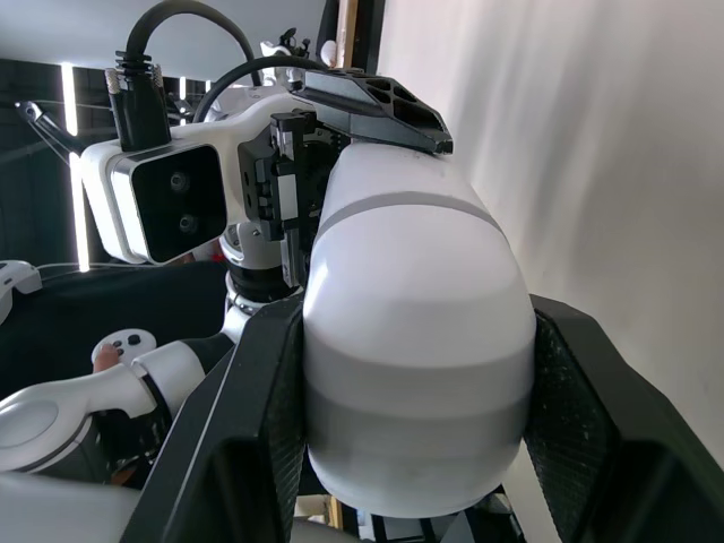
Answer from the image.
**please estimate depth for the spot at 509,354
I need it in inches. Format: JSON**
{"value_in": 2.8}

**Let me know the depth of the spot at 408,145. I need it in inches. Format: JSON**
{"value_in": 4.6}

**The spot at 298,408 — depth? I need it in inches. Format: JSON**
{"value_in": 2.8}

